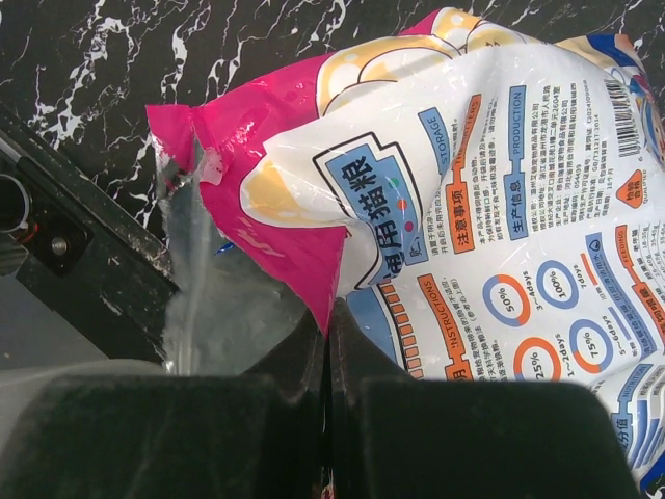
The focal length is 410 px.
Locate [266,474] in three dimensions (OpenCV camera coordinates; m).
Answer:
(-0.006, 0.019, 0.036)

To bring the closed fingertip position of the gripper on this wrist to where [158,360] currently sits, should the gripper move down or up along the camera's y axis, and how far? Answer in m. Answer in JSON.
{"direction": "down", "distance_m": 0.101}

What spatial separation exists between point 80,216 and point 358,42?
14.14 inches

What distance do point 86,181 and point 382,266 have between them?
0.438 m

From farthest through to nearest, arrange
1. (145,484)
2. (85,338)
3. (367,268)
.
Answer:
(85,338) > (367,268) > (145,484)

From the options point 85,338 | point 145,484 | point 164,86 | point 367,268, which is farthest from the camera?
point 85,338

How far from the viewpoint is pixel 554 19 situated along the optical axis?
0.345 m

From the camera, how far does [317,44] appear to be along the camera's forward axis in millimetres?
385

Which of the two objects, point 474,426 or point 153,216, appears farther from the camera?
point 153,216

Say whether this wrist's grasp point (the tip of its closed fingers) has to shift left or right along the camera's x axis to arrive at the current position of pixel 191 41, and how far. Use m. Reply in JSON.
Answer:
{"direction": "left", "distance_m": 0.142}

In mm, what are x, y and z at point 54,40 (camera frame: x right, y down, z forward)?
(-303, -232, 438)

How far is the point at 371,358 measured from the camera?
90 millimetres

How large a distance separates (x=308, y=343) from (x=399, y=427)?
69mm

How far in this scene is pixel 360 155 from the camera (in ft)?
0.463

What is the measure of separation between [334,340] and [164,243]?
15.25 inches

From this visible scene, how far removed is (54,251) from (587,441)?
21.87 inches

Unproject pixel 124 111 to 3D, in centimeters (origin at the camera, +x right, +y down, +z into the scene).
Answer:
(-22.4, -15.2, 43.2)

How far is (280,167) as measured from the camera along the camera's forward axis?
5.40 inches

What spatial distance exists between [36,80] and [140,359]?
1.091 feet

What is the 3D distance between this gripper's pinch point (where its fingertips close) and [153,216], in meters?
0.355

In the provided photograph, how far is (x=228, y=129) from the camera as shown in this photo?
0.455 feet

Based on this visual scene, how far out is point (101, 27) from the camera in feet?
1.397

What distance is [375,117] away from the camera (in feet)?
0.473

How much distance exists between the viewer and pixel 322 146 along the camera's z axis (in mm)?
141

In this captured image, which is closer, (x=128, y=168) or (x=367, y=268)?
(x=367, y=268)

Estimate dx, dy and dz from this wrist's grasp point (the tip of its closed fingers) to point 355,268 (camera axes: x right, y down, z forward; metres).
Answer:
(0.009, -0.015, -0.010)

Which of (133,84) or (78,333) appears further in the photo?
(78,333)
